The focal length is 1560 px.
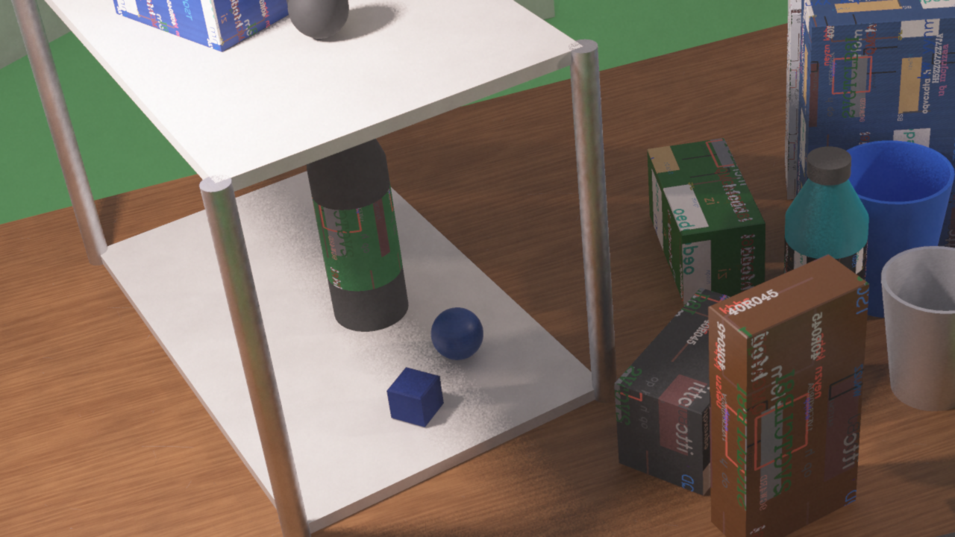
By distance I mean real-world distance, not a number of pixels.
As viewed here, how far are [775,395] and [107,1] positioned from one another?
0.541 metres

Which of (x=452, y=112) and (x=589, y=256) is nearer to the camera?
(x=589, y=256)

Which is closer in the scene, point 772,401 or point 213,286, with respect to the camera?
point 772,401

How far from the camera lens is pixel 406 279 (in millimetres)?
1273

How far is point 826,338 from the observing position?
3.071 ft

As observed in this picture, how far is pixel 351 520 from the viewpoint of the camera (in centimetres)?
106.7

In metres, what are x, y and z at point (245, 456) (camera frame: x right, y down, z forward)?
(-0.166, 0.134, 1.116)

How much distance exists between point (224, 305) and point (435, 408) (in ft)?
0.770

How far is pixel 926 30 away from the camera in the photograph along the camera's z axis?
113.1 centimetres

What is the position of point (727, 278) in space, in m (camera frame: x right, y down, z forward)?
(0.195, 0.008, 1.215)

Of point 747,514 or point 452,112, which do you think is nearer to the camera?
point 747,514

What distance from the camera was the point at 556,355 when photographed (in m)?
1.174

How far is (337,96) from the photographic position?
3.141ft

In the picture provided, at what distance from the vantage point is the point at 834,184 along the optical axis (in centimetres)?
107.4

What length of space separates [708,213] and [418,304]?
0.239 metres

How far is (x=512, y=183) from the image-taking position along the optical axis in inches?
54.80

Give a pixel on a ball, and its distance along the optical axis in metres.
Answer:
(456, 333), 1.155 metres

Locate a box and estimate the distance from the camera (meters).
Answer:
(706, 218), 1.200 meters

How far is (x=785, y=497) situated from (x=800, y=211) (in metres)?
0.213
